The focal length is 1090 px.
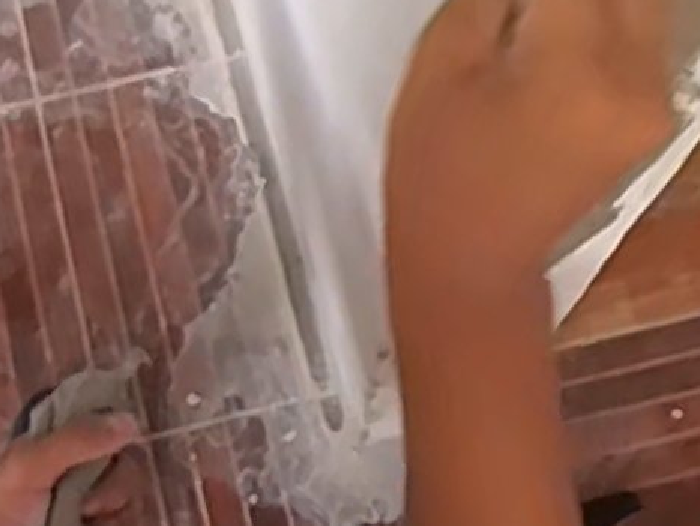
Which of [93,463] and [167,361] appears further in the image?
[167,361]

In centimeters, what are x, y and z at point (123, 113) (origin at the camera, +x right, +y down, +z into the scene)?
(-24.7, -16.1, 119.7)

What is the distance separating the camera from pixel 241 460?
1.058m

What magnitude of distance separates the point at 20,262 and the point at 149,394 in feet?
0.655

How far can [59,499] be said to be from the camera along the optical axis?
508 mm

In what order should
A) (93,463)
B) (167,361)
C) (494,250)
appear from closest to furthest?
(494,250) → (93,463) → (167,361)

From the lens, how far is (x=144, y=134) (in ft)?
3.901

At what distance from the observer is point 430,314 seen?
0.335 meters

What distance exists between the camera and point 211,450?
106.2 cm

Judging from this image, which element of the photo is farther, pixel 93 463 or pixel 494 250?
pixel 93 463

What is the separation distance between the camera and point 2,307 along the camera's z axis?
1.104 metres

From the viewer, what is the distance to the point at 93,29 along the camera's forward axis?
4.028 feet

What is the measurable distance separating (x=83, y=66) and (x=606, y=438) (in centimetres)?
68.7

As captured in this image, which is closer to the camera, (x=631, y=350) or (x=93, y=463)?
(x=93, y=463)

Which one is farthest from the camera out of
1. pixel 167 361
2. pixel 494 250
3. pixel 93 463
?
pixel 167 361

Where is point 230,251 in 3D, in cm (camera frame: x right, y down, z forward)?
(-12.5, -1.1, 113.8)

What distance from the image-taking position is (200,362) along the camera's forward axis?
1.098 meters

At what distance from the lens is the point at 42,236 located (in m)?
1.138

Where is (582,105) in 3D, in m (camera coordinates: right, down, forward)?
(0.060, -0.040, 0.291)

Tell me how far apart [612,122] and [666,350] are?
0.916m

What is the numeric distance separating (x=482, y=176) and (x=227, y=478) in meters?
0.787

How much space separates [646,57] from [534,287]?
0.236 feet

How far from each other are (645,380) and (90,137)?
641mm
